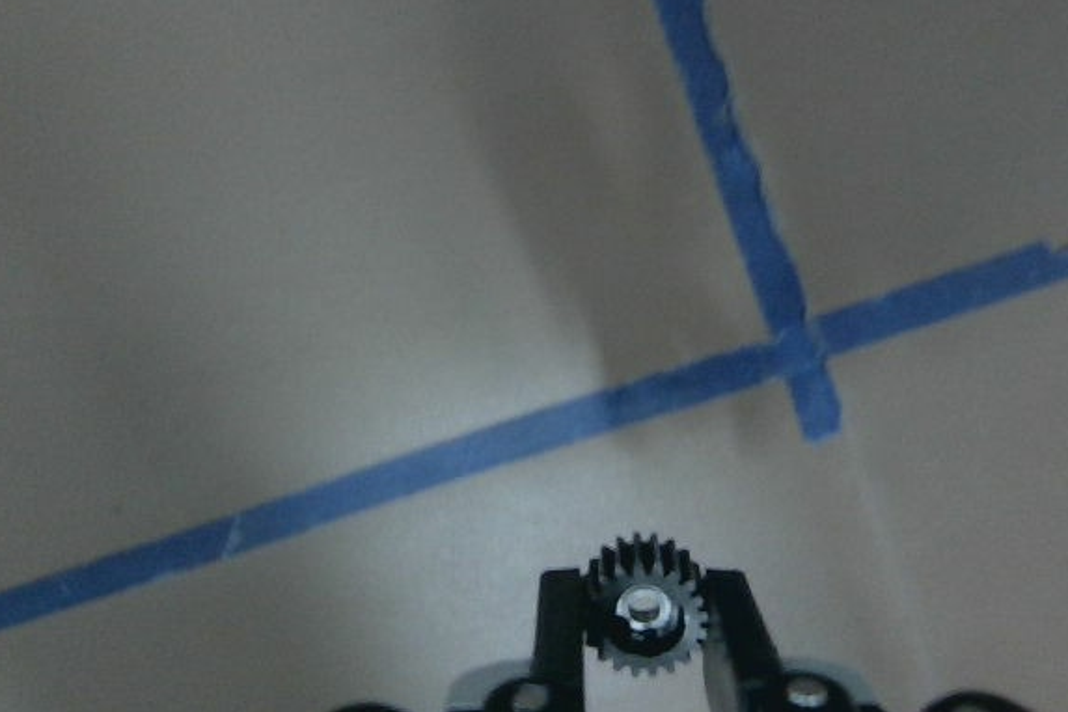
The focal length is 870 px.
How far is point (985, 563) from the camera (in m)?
0.197
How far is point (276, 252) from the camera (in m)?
0.193
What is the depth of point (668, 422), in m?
0.194
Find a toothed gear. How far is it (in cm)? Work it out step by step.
Pixel: (642, 582)
Opposite edges: (644, 539), (648, 673)
Apparent span = √((648 − 644)² + (673 − 539)²) = 134 px
Real span ≈ 2.1 cm
Distance from the camera = focal length × real span ÷ apparent span = 870 × 2.1 ÷ 134 = 13.6 cm
